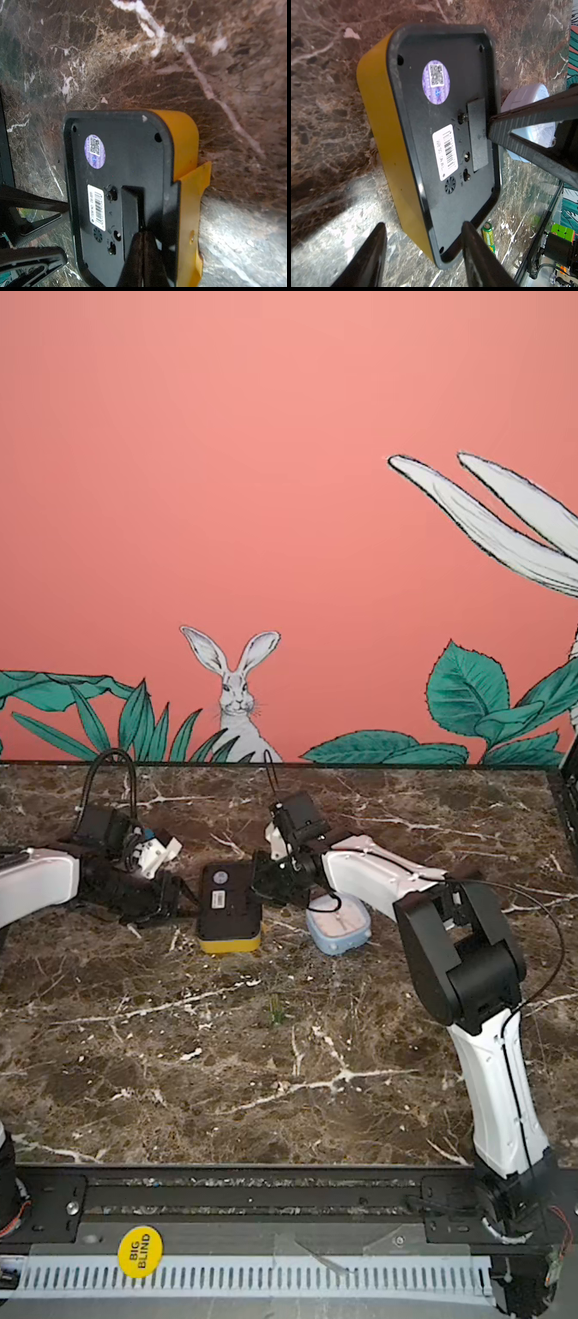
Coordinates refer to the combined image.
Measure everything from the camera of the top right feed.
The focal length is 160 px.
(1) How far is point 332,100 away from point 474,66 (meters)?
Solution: Roughly 0.097m in a straight line.
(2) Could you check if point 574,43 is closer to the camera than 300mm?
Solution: nope
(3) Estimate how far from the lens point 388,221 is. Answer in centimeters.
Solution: Its depth is about 12.4cm.
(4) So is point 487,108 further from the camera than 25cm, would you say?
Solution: nope
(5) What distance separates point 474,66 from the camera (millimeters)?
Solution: About 117mm.
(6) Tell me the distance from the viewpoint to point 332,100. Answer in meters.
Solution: Maybe 0.087m.
